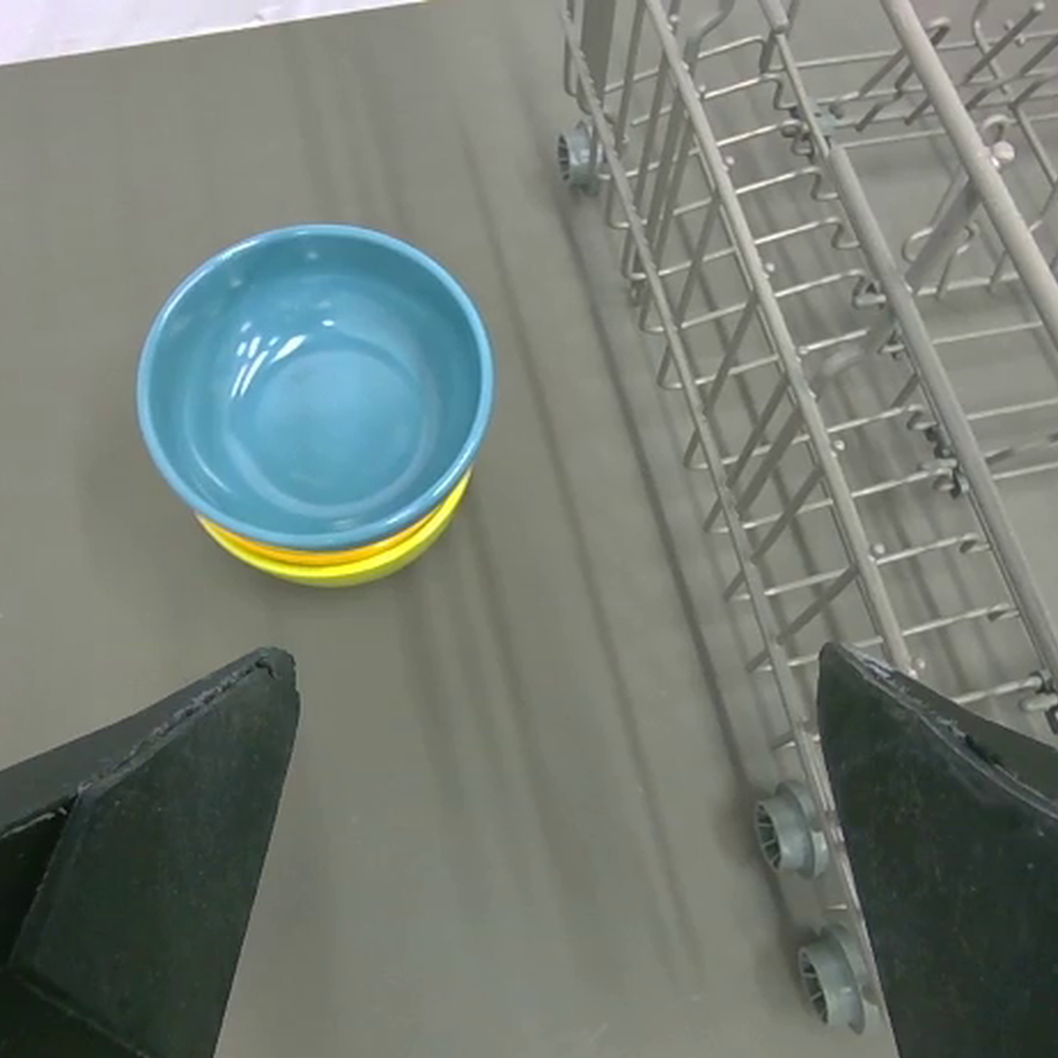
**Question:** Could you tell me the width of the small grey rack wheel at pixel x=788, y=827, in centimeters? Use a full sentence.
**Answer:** The small grey rack wheel at pixel x=788, y=827 has a width of 2.2 centimeters.

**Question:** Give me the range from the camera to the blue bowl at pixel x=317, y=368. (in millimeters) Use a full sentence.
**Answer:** The blue bowl at pixel x=317, y=368 appears at a camera distance of 334 millimeters.

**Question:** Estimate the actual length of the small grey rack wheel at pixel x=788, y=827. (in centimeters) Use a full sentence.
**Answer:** Based on the photo, the length of the small grey rack wheel at pixel x=788, y=827 is estimated at 3.2 centimeters.

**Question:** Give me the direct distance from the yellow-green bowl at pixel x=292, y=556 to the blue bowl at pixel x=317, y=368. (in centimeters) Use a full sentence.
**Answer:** The straight-line distance between the yellow-green bowl at pixel x=292, y=556 and the blue bowl at pixel x=317, y=368 is 7.7 centimeters.

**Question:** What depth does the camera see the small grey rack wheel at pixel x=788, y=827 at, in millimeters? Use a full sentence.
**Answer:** The depth of the small grey rack wheel at pixel x=788, y=827 is 329 millimeters.

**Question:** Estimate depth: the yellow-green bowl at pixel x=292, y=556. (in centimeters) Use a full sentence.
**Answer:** Relative to the camera, the yellow-green bowl at pixel x=292, y=556 sits at a depth of 30.1 centimeters.

